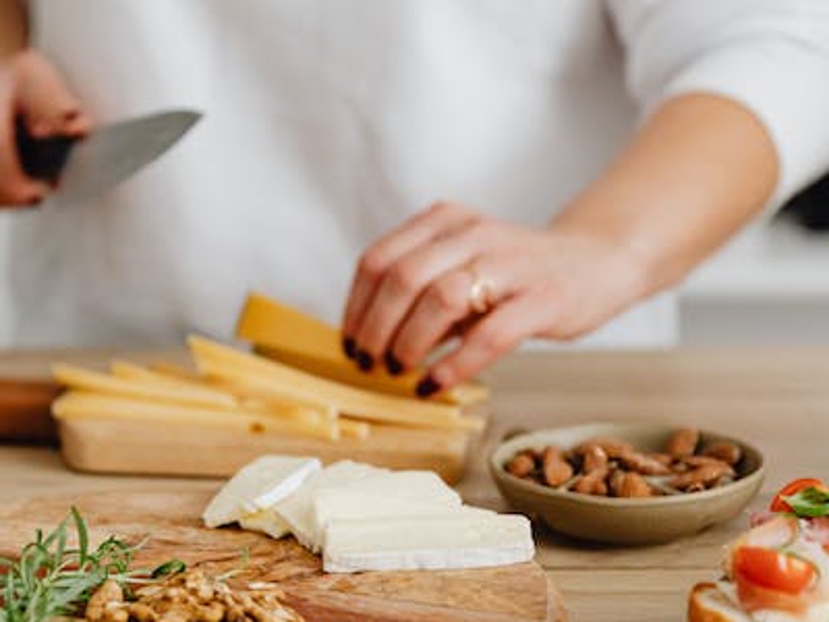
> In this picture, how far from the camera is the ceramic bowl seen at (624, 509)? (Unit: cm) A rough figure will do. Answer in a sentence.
The estimated depth of the ceramic bowl seen at (624, 509) from the camera is 125cm.
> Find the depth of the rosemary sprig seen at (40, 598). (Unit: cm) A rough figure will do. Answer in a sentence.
From the viewpoint of this photo, the rosemary sprig seen at (40, 598) is 111cm away.
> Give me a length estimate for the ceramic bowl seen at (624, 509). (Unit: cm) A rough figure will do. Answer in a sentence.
The true length of the ceramic bowl seen at (624, 509), not its pixel size, is 12cm.
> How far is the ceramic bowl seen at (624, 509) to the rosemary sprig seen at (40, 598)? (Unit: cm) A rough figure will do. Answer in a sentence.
The distance from the ceramic bowl seen at (624, 509) to the rosemary sprig seen at (40, 598) is 29cm.
